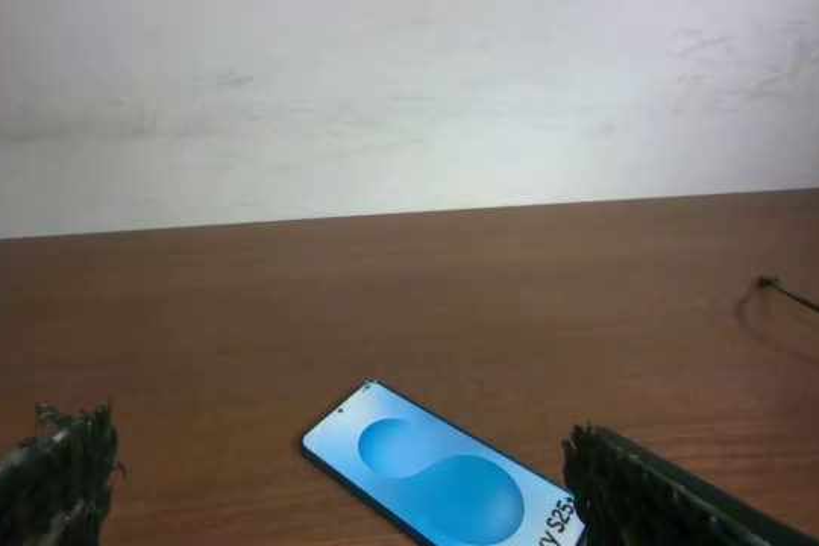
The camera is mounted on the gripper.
Relative to my fingers, the phone is on my right.
Only counting the approach direction, the phone is forward of the fingertip plane by 12.3 centimeters.
